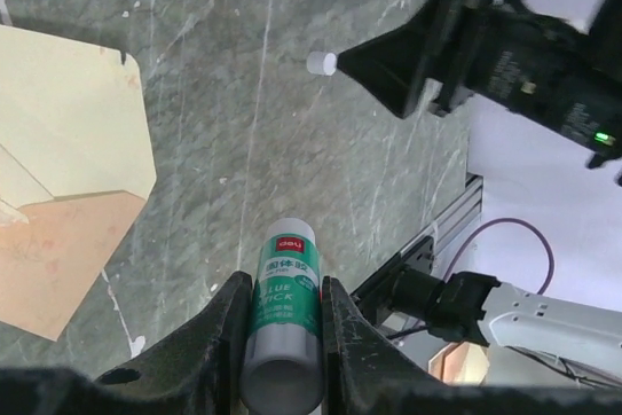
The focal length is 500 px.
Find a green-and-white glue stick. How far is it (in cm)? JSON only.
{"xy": [285, 298], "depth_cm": 12.0}
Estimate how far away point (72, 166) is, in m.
0.310
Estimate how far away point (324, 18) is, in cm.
45.5
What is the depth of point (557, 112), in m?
0.321
